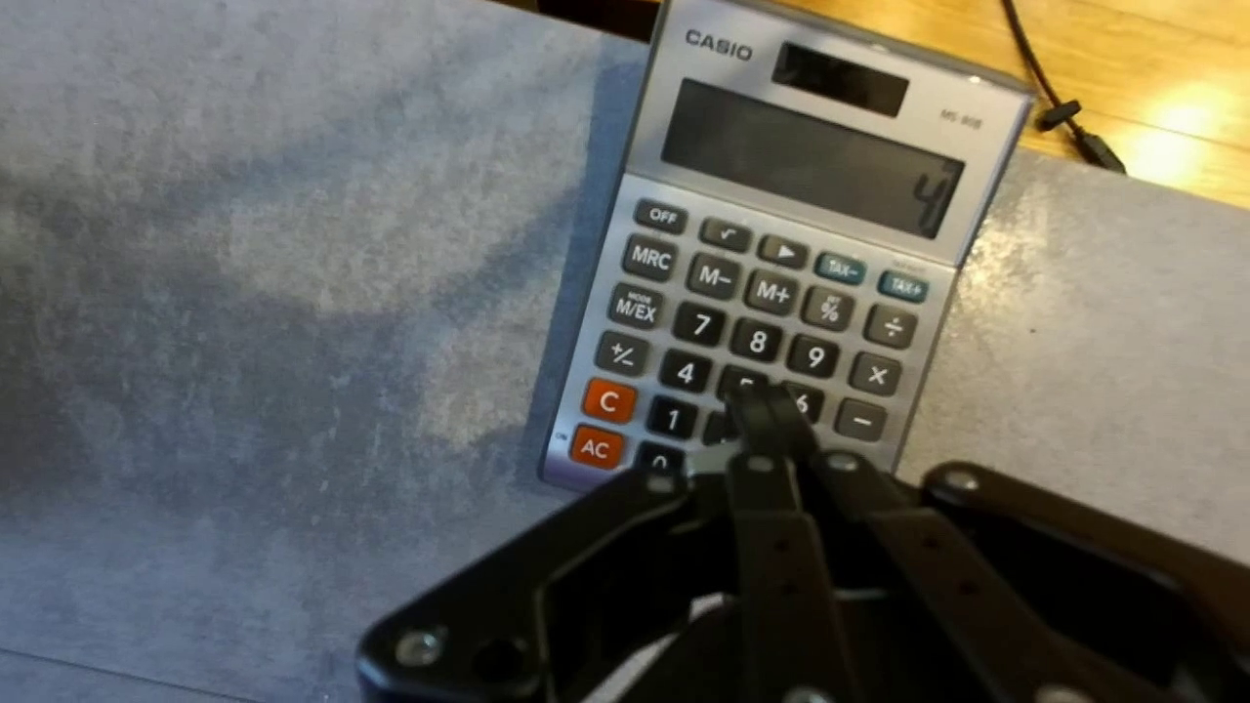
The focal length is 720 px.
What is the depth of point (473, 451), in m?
0.220
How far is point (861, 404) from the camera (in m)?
0.210
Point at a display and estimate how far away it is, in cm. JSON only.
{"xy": [739, 140], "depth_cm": 20.0}
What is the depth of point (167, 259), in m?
0.212
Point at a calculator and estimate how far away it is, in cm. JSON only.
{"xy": [822, 138], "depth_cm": 20.0}
